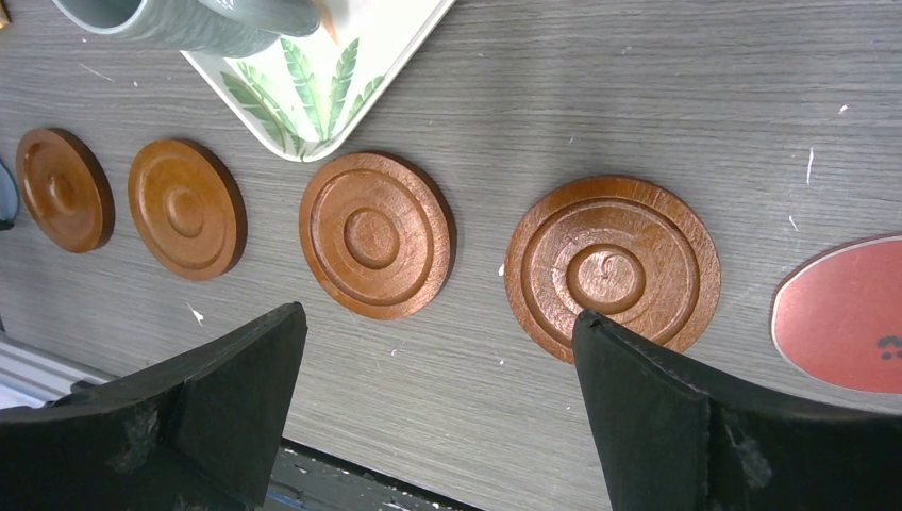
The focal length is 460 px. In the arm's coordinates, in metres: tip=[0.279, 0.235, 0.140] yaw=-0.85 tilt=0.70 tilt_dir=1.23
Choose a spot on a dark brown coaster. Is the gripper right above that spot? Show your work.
Dark brown coaster: pixel (612, 254)
Where the gripper would land: (522, 239)
Error right in the image: about 0.048 m
Error up in the image: about -0.005 m
Image right, in the arm's axes = (cos(yaw), sin(yaw)) = (cos(-0.85), sin(-0.85)) = (0.660, -0.751)
Image up, in the arm's axes = (-sin(yaw), cos(yaw)) = (0.751, 0.660)
Move = error right * image right + error up * image up = 0.048 * (0.660, -0.751) + (-0.005) * (0.751, 0.660) = (0.028, -0.039) m
Goal = tip + move = (0.279, 0.235) + (0.028, -0.039) = (0.307, 0.196) m
Length of the move = sqrt(0.028^2 + (-0.039)^2) = 0.048 m
Lined up (within 0.02 m)? 0.048 >= 0.02, so no
